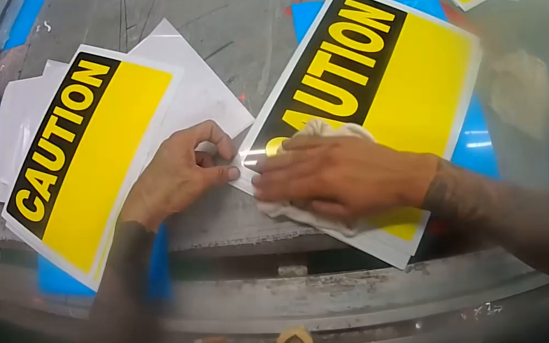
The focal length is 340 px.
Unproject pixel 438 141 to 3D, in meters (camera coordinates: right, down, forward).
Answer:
(0.210, -0.037, 0.394)

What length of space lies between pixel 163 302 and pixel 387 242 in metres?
0.285

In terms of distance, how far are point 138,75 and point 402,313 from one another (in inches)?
19.65

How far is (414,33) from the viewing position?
437mm

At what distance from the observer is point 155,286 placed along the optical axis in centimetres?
39.8

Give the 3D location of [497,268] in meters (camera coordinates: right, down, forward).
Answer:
(0.282, 0.127, 0.345)

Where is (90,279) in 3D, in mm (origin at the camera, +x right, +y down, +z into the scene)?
(-263, 156, 412)

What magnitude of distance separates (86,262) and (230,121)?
29.6 centimetres

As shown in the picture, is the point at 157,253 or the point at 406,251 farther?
the point at 157,253

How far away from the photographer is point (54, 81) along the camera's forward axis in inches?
19.90

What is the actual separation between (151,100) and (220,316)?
0.319 m

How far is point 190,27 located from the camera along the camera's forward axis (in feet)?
1.630

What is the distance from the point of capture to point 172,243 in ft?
1.365

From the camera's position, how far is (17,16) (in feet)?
1.931

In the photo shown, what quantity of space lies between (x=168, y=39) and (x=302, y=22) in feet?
0.711

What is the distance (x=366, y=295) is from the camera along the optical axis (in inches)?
14.54

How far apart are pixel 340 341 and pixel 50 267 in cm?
42.8

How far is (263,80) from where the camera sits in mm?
459

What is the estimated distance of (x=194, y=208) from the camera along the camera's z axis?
0.425 m
